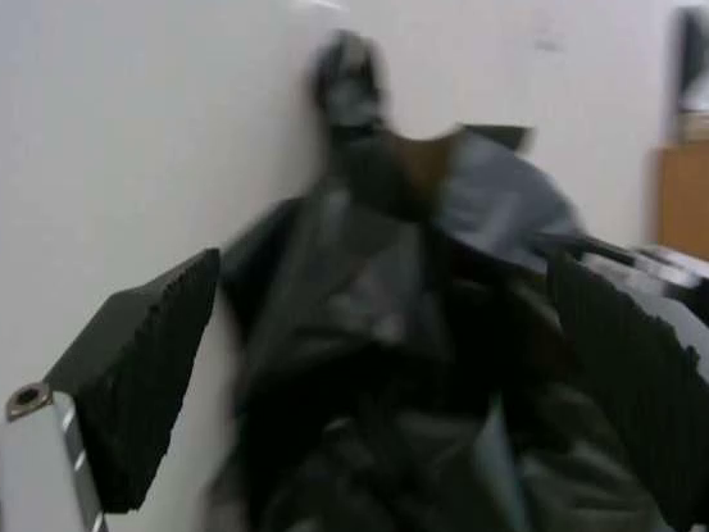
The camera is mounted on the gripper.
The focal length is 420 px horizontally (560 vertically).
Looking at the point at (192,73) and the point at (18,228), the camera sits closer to the point at (18,228).
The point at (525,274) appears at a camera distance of 28.0 cm.
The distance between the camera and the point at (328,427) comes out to 28.1 cm.
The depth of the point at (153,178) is 24.0 cm.
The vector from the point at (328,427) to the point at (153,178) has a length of 16.2 cm.
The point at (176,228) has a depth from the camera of 25.0 cm.
